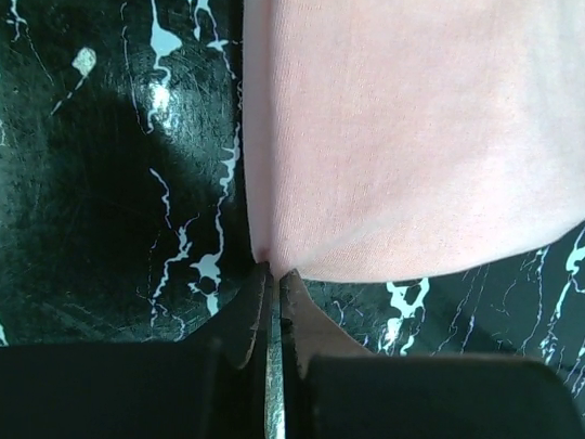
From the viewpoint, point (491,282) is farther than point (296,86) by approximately 4 inches.
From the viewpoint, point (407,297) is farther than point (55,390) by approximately 6 inches.
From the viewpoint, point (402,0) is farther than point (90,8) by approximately 1 inch.
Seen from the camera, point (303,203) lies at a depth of 5 inches.
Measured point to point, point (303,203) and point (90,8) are 3 inches apart.
